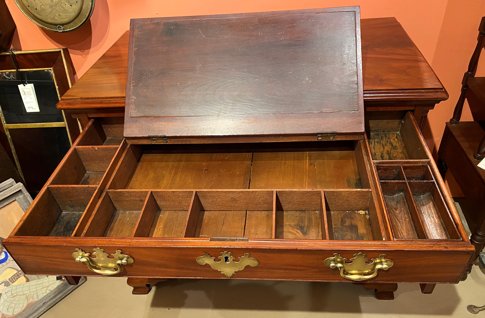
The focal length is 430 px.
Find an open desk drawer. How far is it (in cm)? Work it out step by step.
Pixel: (245, 211)
Endpoints: (27, 211), (455, 211)
Size in the image = 455 − 27 = 428 px
Actual size ≈ 84.9 cm
Distance = focal length × actual size ÷ size in the image = 430 × 84.9 ÷ 428 = 85.3 cm
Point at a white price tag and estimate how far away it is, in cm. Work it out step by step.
Pixel: (29, 97)
Endpoints: (22, 84), (34, 111)
Size in the image = √((34 − 22)² + (111 − 84)²) = 30 px
Actual size ≈ 8.8 cm
Distance = focal length × actual size ÷ size in the image = 430 × 8.8 ÷ 30 = 126.1 cm
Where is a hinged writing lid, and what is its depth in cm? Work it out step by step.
Pixel: (245, 74)
Endpoints: (126, 84), (361, 67)
Size in the image = √((361 − 126)² + (84 − 67)²) = 236 px
Actual size ≈ 46.5 cm
Distance = focal length × actual size ÷ size in the image = 430 × 46.5 ÷ 236 = 84.7 cm
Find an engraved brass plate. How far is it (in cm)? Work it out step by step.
Pixel: (358, 266)
Endpoints: (323, 263), (392, 266)
Size in the image = √((392 − 323)² + (266 − 263)²) = 69 px
Actual size ≈ 11.4 cm
Distance = focal length × actual size ÷ size in the image = 430 × 11.4 ÷ 69 = 71.0 cm
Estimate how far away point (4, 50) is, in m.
1.227
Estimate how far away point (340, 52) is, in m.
0.824
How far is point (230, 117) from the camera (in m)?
0.830
